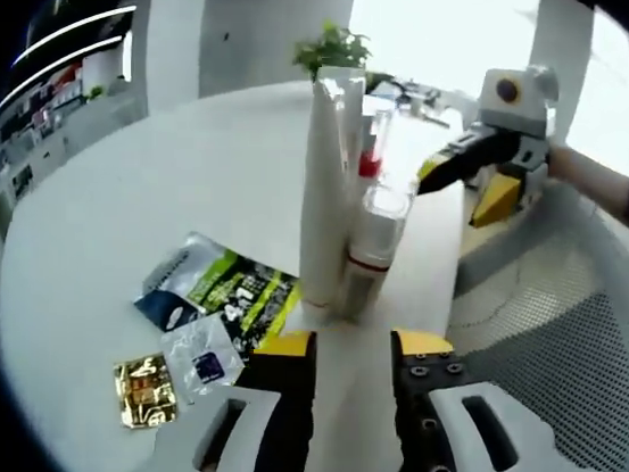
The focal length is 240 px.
The camera's distance to pixel 348,25 is greater than its distance to pixel 275,284 by 1.390 meters.
Looking at pixel 421,123 and pixel 323,148, the camera sits closer to pixel 323,148.
Relative to the camera, pixel 273,396 sits at a depth of 0.062 meters.
The camera is separated from pixel 361,242 by 0.138 meters.
The image puts pixel 397,207 at a depth of 0.129 meters.
